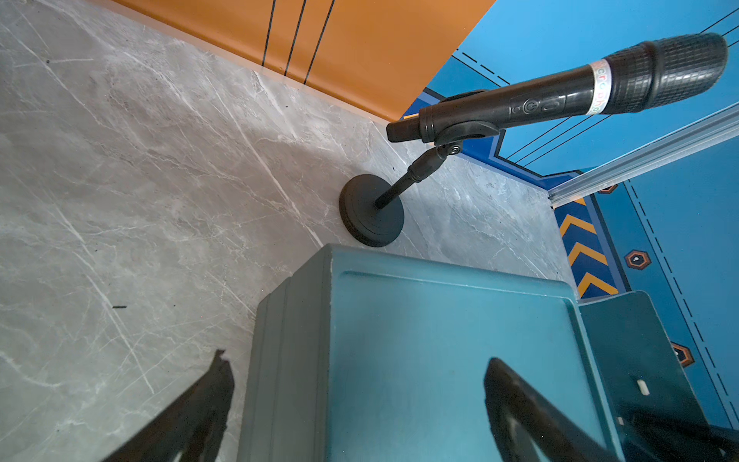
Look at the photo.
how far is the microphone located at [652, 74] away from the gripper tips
26.2cm.

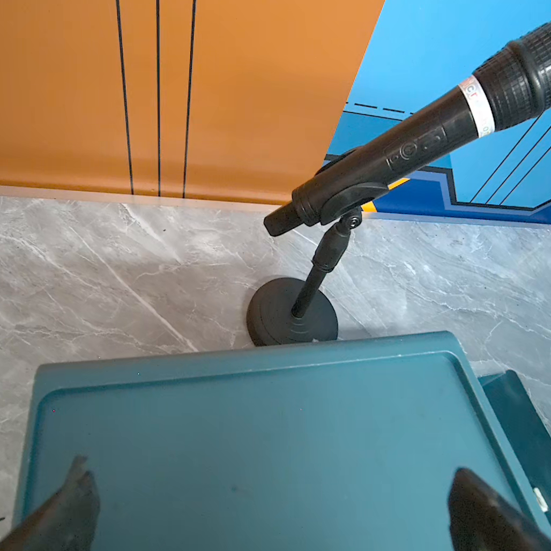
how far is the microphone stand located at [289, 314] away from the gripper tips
33.9cm.

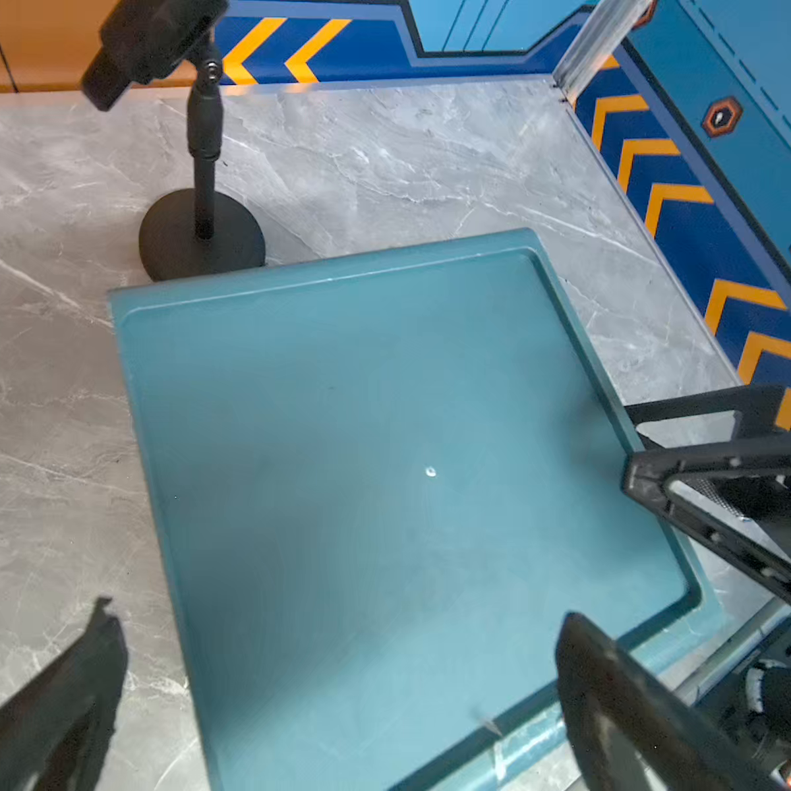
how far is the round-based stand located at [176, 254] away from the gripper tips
37.6cm.

